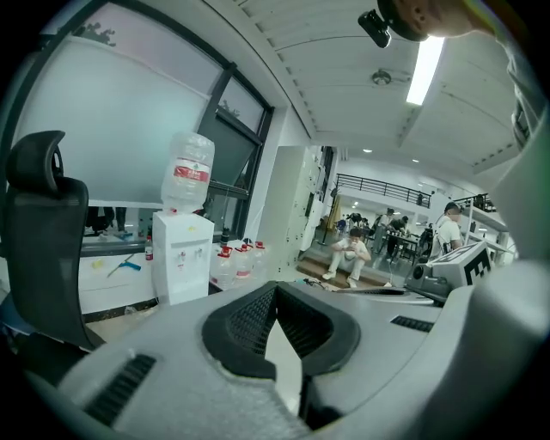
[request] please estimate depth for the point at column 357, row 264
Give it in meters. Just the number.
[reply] 1.714
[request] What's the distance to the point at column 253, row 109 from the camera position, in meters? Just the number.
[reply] 1.584
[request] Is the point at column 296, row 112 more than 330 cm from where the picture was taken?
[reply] nope
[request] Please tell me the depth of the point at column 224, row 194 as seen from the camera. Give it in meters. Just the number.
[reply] 1.522
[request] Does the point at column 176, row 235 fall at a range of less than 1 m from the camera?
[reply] yep
